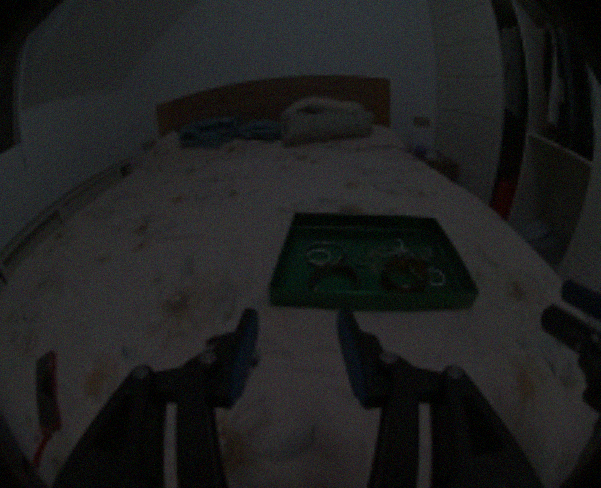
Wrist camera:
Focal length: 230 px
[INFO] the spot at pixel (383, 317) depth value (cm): 27.7
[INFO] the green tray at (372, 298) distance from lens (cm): 27.7
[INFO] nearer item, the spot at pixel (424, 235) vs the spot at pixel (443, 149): spot at pixel (424, 235)
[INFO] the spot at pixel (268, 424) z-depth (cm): 17.9
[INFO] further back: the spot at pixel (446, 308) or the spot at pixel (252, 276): spot at pixel (252, 276)
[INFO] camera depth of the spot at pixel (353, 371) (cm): 8.1
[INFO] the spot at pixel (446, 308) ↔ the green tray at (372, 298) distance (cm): 11.6
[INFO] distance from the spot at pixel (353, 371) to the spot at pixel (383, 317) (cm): 21.8
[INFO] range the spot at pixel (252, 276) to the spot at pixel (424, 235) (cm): 34.6
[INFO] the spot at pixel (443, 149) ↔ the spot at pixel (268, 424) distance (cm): 208.6
